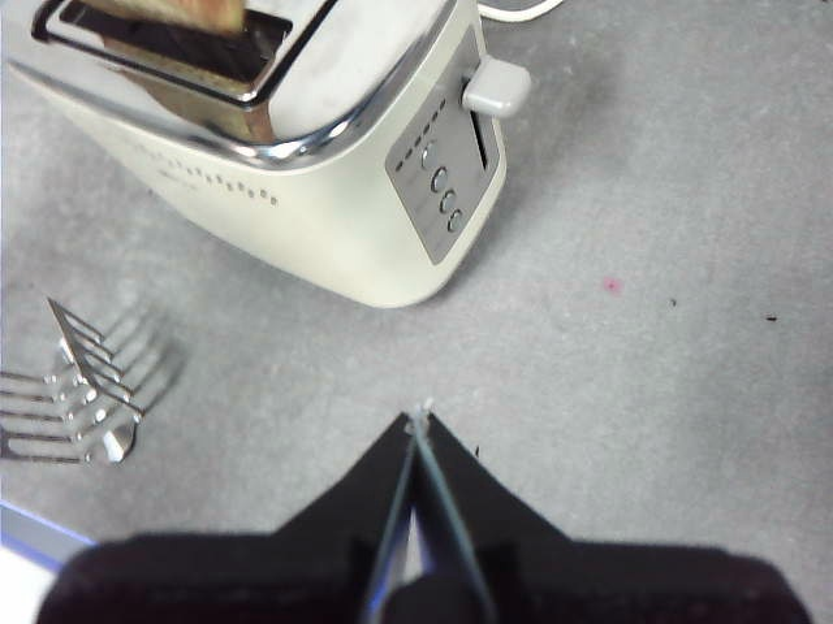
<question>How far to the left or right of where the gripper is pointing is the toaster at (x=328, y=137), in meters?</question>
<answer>left by 0.039</answer>
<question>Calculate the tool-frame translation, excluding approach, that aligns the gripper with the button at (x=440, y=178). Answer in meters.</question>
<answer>right by 0.008, up by 0.025</answer>
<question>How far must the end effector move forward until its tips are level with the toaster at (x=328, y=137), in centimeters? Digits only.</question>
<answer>13.3</answer>
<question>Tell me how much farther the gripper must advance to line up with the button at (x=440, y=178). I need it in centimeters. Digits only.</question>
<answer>19.6</answer>
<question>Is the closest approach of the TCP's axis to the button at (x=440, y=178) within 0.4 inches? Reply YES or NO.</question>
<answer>NO.</answer>
